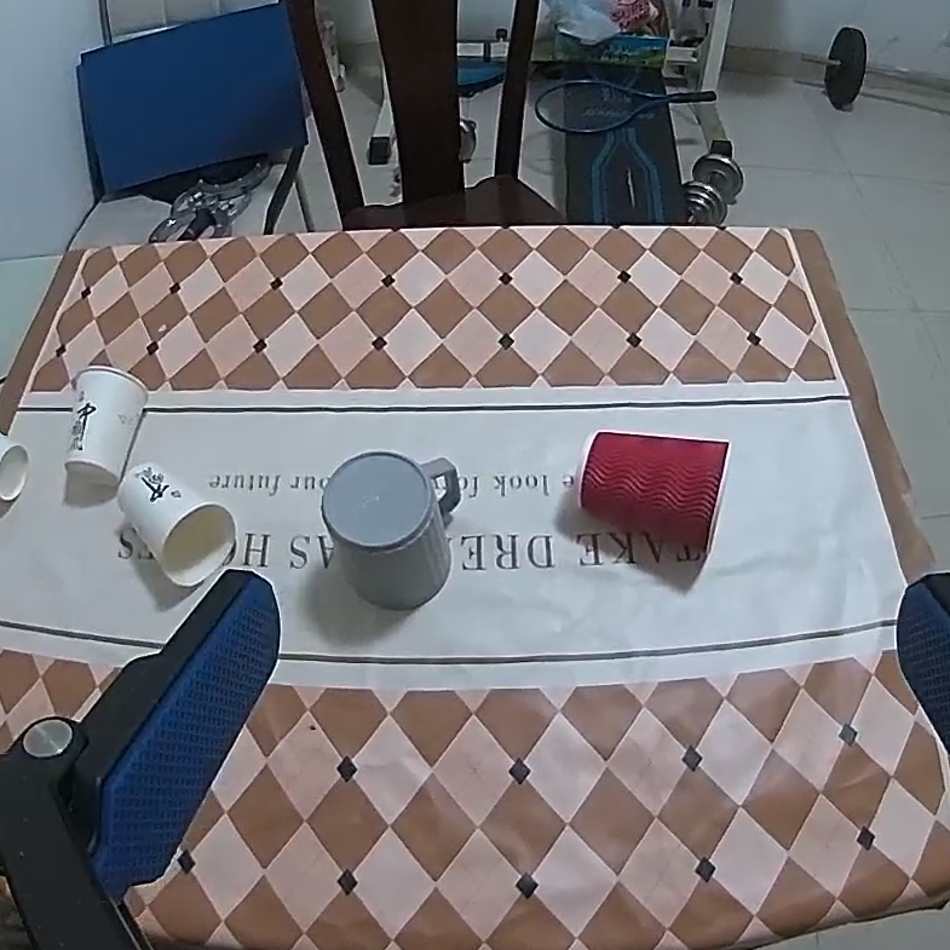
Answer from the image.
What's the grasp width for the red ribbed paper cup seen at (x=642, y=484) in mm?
71 mm

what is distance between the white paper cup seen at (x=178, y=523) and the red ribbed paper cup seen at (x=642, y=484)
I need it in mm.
341 mm

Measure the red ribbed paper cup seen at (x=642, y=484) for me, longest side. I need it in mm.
101 mm

